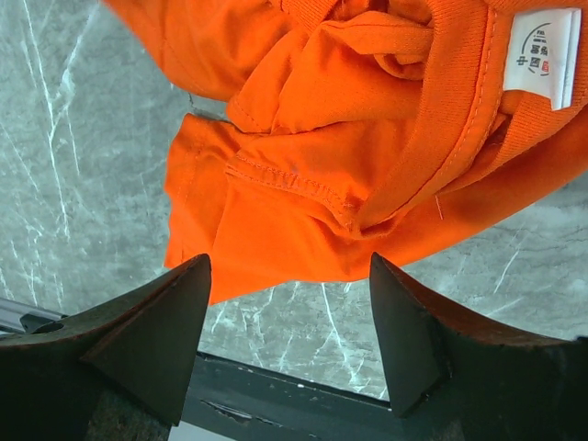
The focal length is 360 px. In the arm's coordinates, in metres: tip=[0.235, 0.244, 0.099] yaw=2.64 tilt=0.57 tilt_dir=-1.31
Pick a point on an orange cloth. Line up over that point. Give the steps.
Orange cloth: pixel (377, 137)
Where the gripper would land: (336, 208)
Offset right in the picture ~ 0.019 m
Offset up in the picture ~ 0.041 m
Picture right, in the arm's axes = (cos(yaw), sin(yaw)) = (cos(2.64), sin(2.64)) = (-0.877, 0.481)
Picture up, in the arm's axes = (-sin(yaw), cos(yaw)) = (-0.481, -0.877)
Move = offset right * picture right + offset up * picture up = 0.019 * (-0.877, 0.481) + 0.041 * (-0.481, -0.877) = (-0.036, -0.027) m
Target = tip + move = (0.235, 0.244) + (-0.036, -0.027) = (0.199, 0.217) m
Length of the move = sqrt((-0.036)**2 + (-0.027)**2) = 0.045 m
Already lined up (within 0.02 m)? 0.045 >= 0.02, so no
